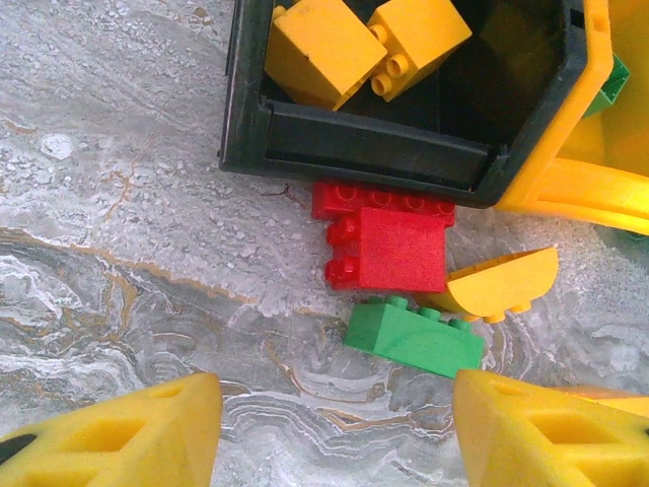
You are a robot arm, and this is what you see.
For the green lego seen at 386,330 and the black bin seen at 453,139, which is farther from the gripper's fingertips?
the black bin

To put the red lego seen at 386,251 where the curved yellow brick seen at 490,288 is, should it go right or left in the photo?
right

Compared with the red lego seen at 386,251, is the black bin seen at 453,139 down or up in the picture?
up

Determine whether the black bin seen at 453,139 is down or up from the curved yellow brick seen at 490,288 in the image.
up

